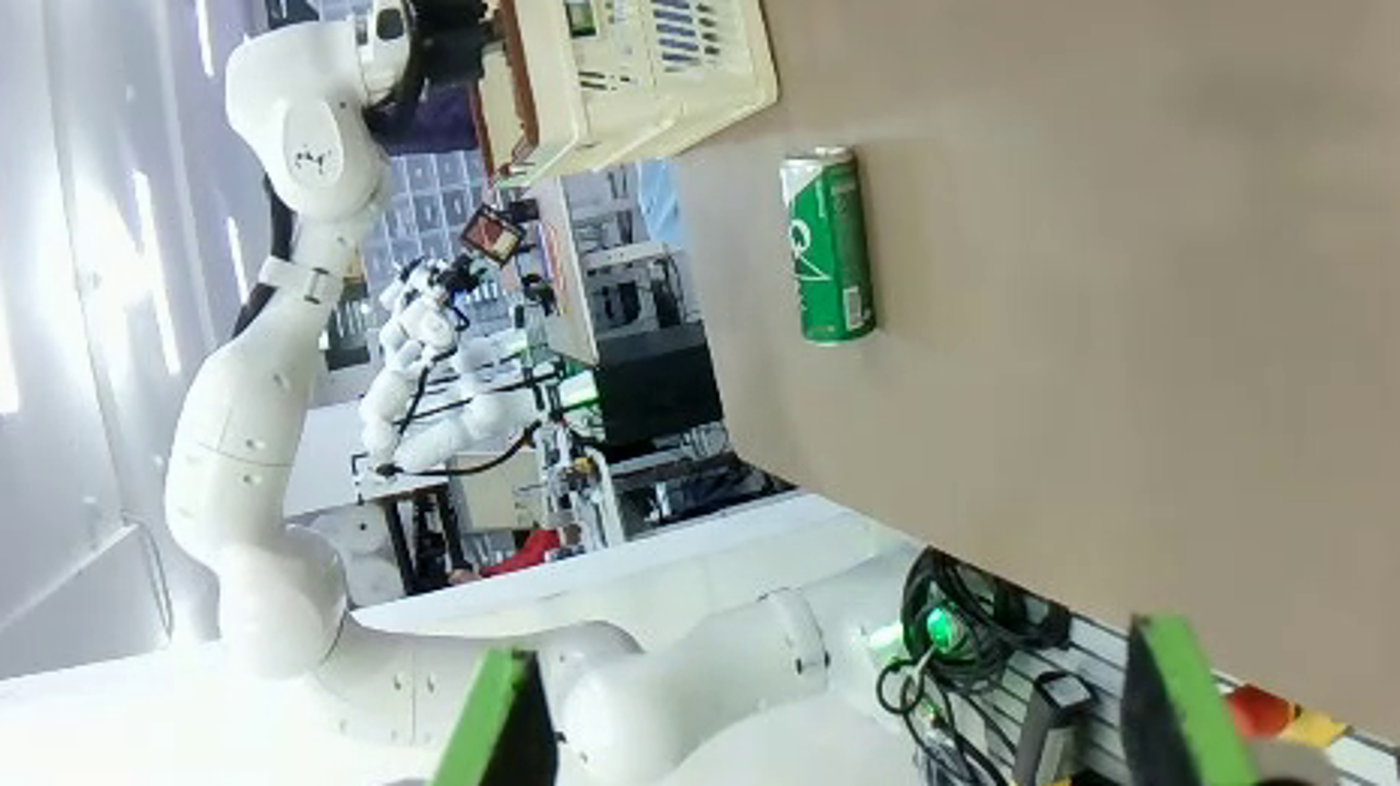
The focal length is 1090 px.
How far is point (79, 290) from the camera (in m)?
3.497
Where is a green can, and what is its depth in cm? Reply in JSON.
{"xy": [817, 182], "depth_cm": 71.3}
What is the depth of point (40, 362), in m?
3.006
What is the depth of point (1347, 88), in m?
0.320
